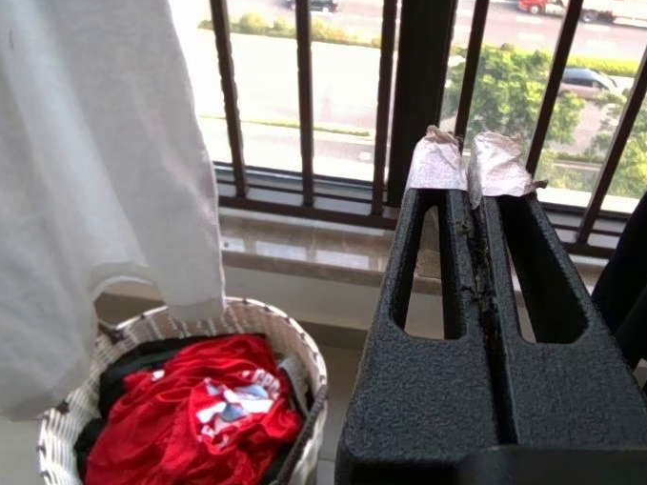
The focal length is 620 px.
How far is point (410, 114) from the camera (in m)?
1.044
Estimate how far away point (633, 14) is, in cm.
83.2
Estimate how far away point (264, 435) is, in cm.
83.9
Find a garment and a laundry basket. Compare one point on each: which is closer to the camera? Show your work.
Garment: pixel (204, 423), depth ≈ 77.9 cm
Laundry basket: pixel (251, 316), depth ≈ 96.5 cm
Depths: 77.9 < 96.5
Closer: garment
